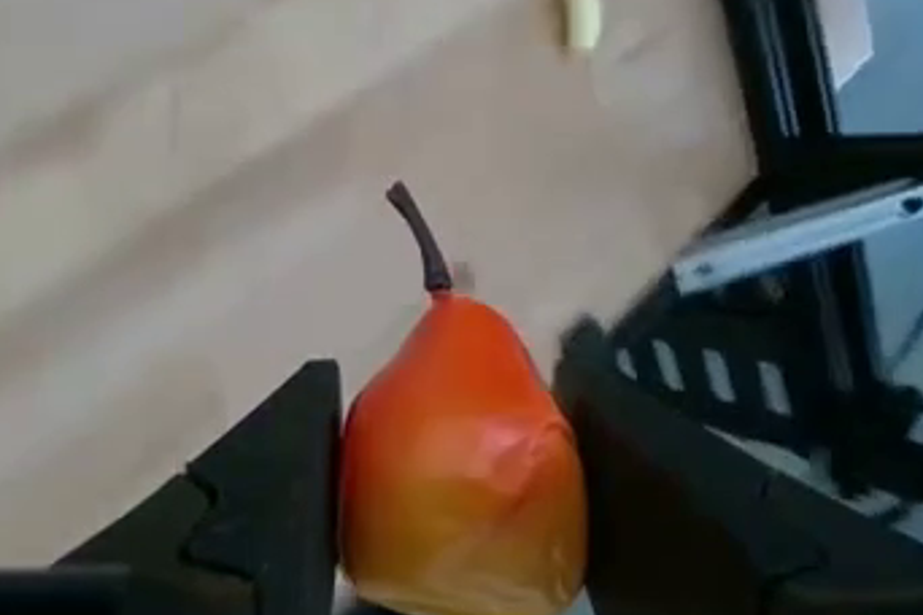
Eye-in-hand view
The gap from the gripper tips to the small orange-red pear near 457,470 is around 23 mm.
